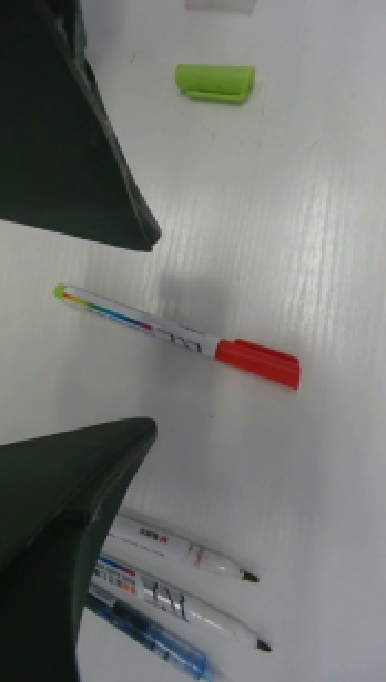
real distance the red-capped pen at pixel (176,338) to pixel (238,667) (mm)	162
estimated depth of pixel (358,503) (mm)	156
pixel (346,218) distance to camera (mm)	165
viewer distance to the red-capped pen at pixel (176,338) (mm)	178
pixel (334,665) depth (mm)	155
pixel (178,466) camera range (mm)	180
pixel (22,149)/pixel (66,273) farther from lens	pixel (66,273)
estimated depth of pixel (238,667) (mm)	166
